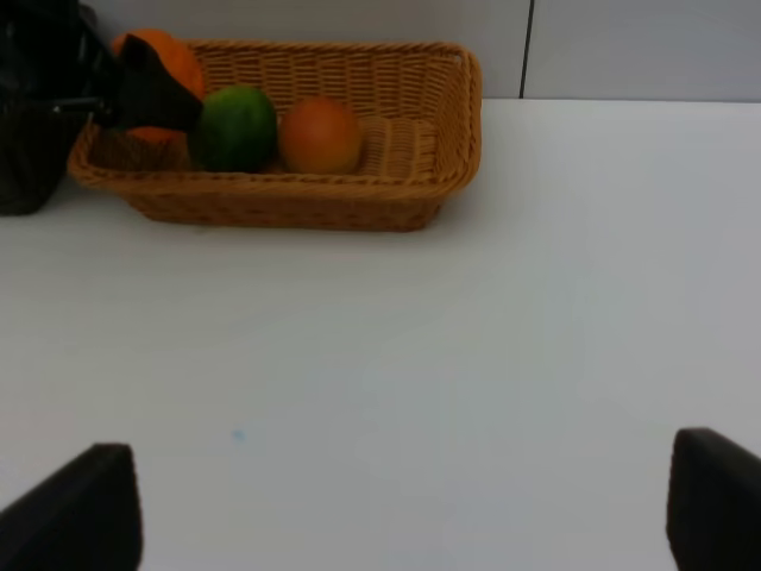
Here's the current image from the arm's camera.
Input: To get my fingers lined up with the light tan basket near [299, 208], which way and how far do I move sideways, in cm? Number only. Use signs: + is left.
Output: +5
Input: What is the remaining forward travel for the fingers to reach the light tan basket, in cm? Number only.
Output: 41
